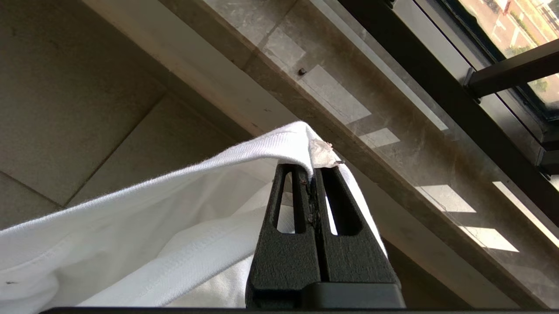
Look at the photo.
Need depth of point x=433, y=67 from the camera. Approximately 27.3 cm
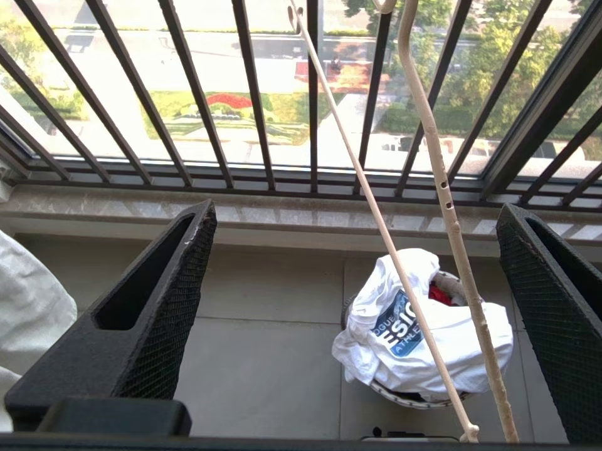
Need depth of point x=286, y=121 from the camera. Approximately 103.2 cm
